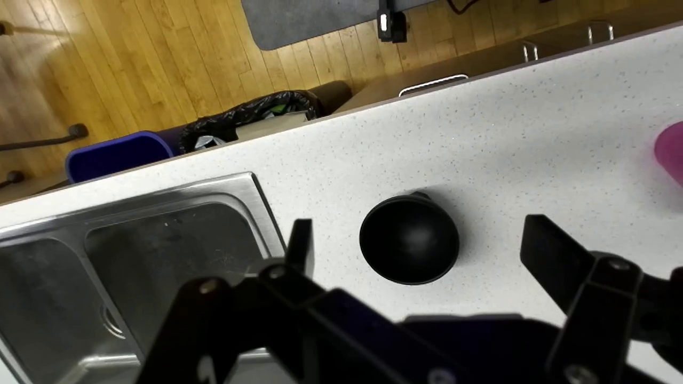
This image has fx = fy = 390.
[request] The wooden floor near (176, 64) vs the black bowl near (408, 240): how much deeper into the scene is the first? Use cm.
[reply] 100.6 cm
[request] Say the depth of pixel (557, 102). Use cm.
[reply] 44.8 cm
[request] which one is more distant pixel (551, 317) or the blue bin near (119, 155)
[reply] the blue bin near (119, 155)
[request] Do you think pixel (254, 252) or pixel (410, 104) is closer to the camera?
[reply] pixel (410, 104)
